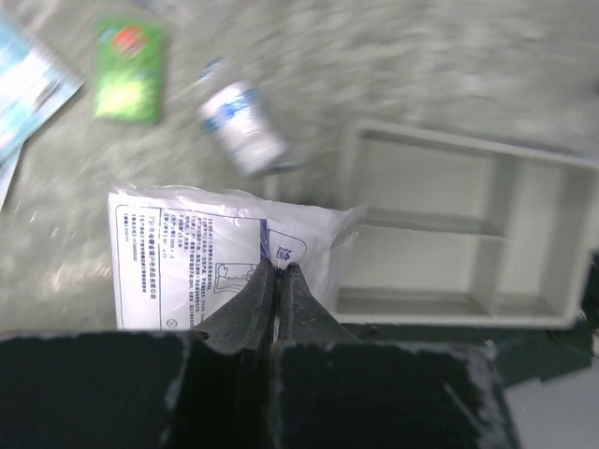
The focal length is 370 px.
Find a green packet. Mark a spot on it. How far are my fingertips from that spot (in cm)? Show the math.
Where the fingertips would meet: at (283, 270), depth ≈ 14.9 cm
Green packet: at (129, 42), depth ≈ 21.8 cm
Ahead = object depth - fingertip depth = 21.8 - 14.9 = 6.9 cm
Right of the fingertips ≈ -9.6 cm
Down from the fingertips ≈ -12.9 cm
Total distance = √(ahead² + right² + down²) = √(6.9² + (-9.6)² + (-12.9)²) = 17.5 cm
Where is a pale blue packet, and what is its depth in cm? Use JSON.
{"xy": [36, 84], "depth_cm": 21.8}
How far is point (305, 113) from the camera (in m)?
0.268
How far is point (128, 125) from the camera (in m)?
0.241
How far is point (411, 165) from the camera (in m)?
0.295
